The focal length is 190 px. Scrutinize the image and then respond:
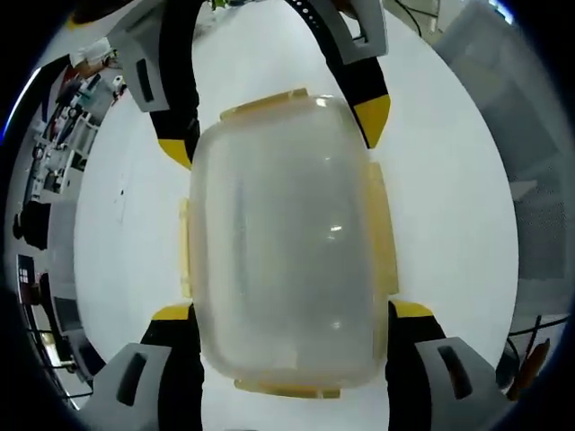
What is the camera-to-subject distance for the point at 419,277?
0.130 metres

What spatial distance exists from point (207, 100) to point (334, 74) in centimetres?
24.0

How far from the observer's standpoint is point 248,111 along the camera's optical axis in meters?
0.122

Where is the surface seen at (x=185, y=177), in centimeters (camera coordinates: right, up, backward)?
(-13.1, 4.8, -20.5)

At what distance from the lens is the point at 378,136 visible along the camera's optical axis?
0.099 m

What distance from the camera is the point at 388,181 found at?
5.92 inches

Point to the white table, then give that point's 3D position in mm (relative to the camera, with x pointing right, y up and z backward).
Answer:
(449, 180), at (152, 35, -135)

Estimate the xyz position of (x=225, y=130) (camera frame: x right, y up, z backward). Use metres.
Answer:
(-0.051, 0.066, -0.131)

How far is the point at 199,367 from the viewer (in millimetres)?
63

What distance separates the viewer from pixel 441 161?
0.458 feet

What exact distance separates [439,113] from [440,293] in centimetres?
19.2

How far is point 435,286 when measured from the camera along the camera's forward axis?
124 millimetres

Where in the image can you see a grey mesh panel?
(539,224)

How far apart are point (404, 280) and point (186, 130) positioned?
0.194 meters

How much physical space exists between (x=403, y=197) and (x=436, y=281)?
8.2cm

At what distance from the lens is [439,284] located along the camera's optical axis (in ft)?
0.403

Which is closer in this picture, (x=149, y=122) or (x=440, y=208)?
(x=440, y=208)

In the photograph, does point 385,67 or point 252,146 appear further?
point 385,67

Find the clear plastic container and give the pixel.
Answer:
(287, 242)

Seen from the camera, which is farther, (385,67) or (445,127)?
(385,67)
